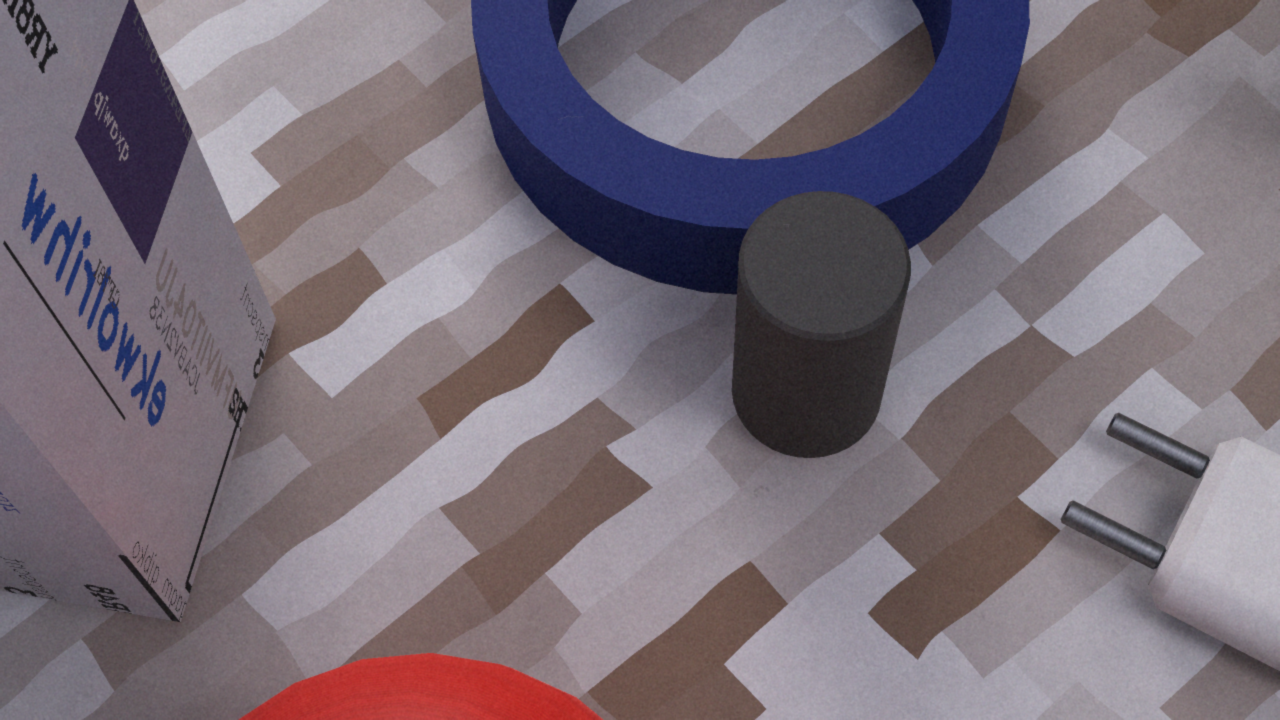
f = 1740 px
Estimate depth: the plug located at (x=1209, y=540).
about 286 millimetres
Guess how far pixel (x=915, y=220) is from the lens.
about 320 millimetres
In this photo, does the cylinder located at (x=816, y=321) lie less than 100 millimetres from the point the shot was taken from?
nope
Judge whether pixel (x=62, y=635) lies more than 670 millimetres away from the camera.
nope
